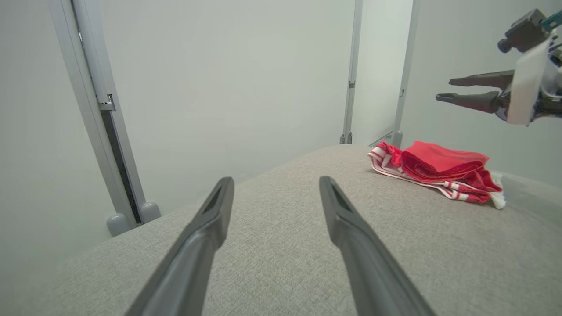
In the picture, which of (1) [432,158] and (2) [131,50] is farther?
(2) [131,50]

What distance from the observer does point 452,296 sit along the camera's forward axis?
15.3cm

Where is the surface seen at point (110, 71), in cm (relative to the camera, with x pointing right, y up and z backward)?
(-34.3, 19.5, -42.4)

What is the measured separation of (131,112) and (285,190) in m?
0.399

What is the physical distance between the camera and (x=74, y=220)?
17.42 inches

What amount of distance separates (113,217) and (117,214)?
0.034ft

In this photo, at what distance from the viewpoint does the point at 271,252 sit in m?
0.200

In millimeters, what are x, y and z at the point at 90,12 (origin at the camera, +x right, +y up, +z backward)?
(-352, 287, -376)

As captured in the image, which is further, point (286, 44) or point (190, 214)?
point (286, 44)

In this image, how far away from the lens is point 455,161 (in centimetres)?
29.5

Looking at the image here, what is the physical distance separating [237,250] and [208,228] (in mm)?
146

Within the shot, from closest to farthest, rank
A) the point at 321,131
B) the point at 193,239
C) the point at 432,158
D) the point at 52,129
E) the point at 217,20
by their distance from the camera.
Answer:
the point at 193,239
the point at 432,158
the point at 52,129
the point at 217,20
the point at 321,131

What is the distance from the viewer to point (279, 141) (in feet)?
2.764

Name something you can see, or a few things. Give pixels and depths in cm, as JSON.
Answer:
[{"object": "garment", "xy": [438, 164], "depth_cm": 30.9}]

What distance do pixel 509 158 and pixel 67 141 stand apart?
47.80 inches

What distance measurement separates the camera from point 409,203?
270mm

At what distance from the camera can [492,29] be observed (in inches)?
25.21

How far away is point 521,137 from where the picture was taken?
65.0 cm
